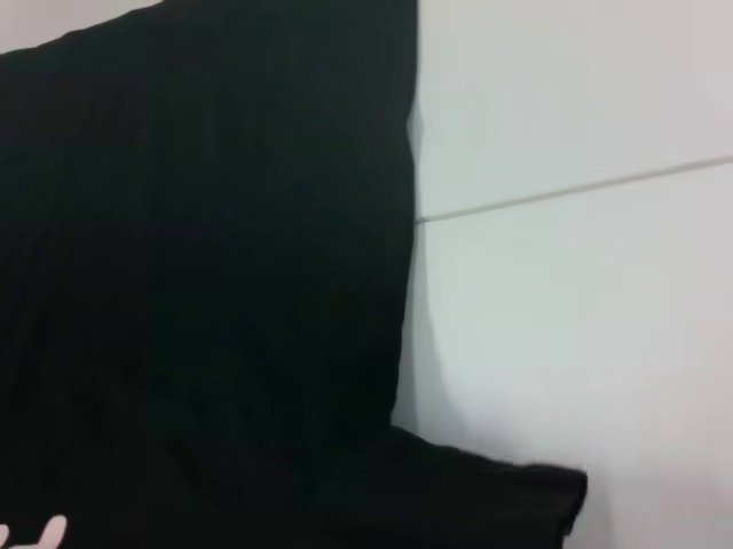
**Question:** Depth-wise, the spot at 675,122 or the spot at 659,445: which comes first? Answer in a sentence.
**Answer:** Out of the spot at 675,122 and the spot at 659,445, closest to the camera is the spot at 659,445.

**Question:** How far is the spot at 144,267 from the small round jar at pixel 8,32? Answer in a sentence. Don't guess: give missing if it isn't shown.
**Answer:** missing

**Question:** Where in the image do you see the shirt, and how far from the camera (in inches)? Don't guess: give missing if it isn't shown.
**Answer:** 206,287, 16 inches

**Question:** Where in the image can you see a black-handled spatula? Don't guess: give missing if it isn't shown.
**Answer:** missing

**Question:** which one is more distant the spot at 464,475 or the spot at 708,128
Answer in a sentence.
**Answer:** Given the spot at 464,475 and the spot at 708,128, the farther one from the lens is the spot at 708,128.

